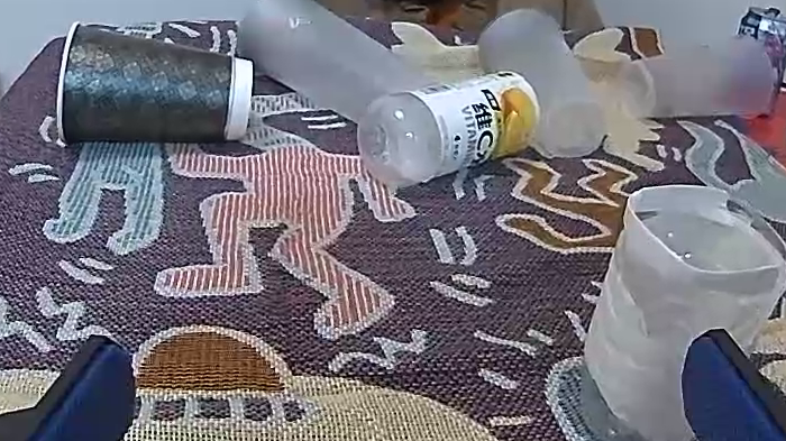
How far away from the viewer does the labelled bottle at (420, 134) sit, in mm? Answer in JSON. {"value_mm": 446}
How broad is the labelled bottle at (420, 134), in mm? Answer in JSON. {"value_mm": 57}
